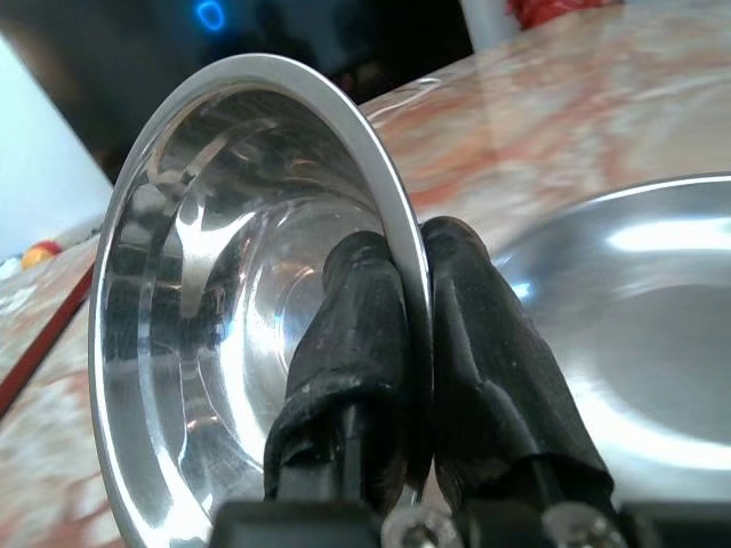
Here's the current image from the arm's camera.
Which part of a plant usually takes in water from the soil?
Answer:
The roots usually take in water from the soil.
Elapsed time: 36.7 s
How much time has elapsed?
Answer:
The elapsed time is 36.7 seconds.
Of the bowl seen at (229, 297) and the plate seen at (639, 331), which has the smaller depth?
Answer:
The bowl.
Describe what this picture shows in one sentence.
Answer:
A gripper with two black fingers holds the rim of a shiny metal bowl above a marble-patterned surface, with another round metal dish to the right and a dark screen-like panel behind.
Looking at this photo, what's the depth of pixel (106, 323)?
Answer:
15.7 cm.
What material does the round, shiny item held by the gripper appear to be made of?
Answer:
It appears to be made of shiny metal, probably stainless steel.
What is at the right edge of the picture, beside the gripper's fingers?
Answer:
It is a round, shiny metal dish, partly cut off by the edge of the picture.
Which has the lower depth value, pixel (642, 372) or pixel (200, 196)?
Answer:
Pixel (200, 196).
